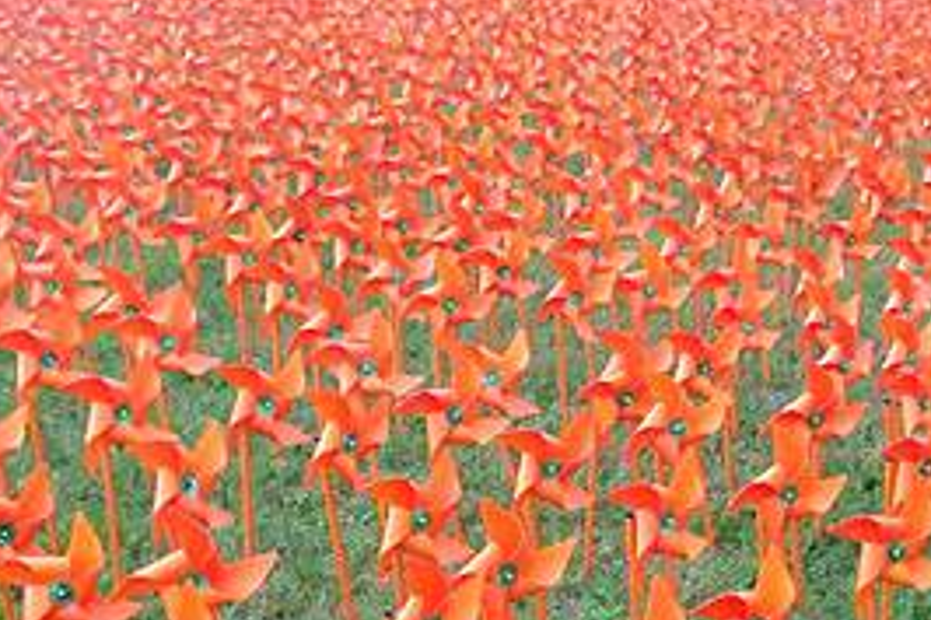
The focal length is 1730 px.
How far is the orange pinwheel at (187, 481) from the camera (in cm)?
287.5
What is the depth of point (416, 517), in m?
2.742
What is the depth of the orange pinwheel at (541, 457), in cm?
299.0
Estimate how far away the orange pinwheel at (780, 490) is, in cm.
307.0
